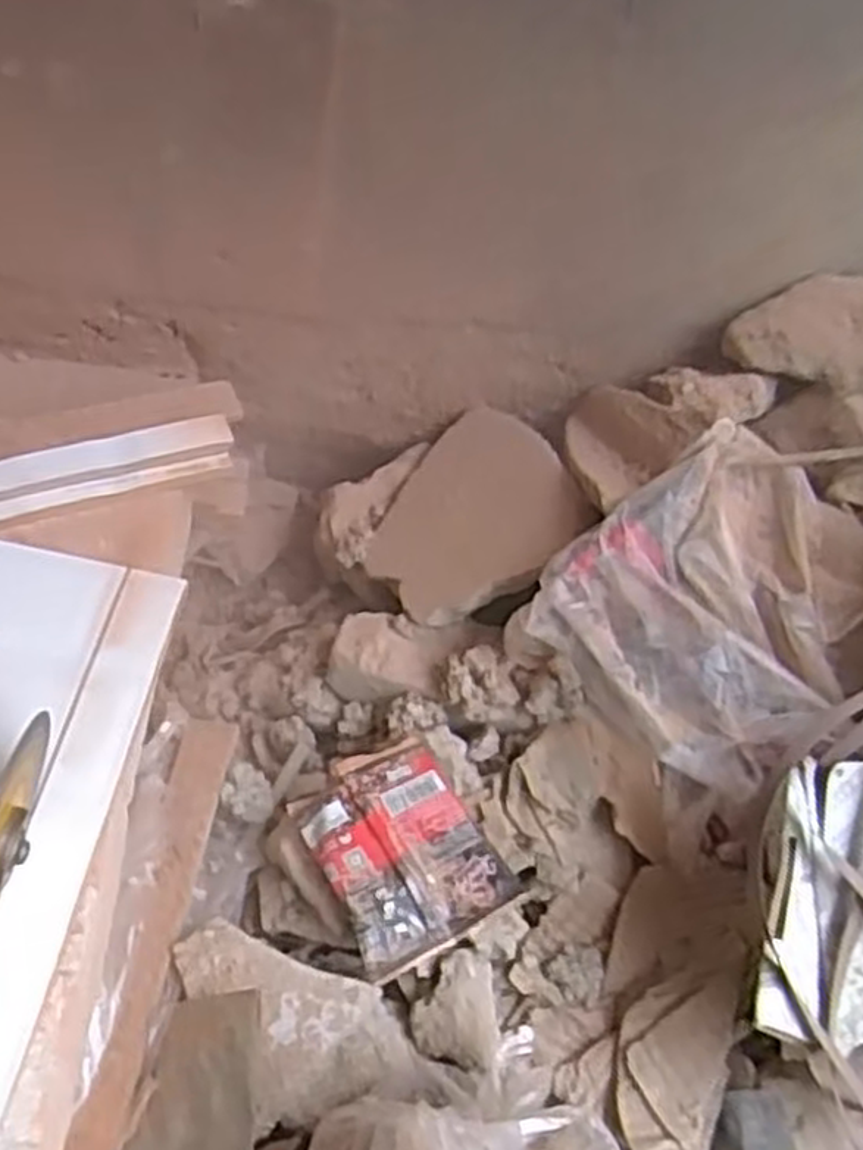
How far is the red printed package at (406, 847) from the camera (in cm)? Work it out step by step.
Edges: (331, 766), (452, 943)
Physical size: about 11.5 cm
Size in the image = sqrt((452 - 331)^2 + (943 - 766)^2) = 214 px
Focal length: about 1040 px
Distance from the camera = focal length * physical size / size in the image = 1040 * 11.5 / 214 = 55.9 cm
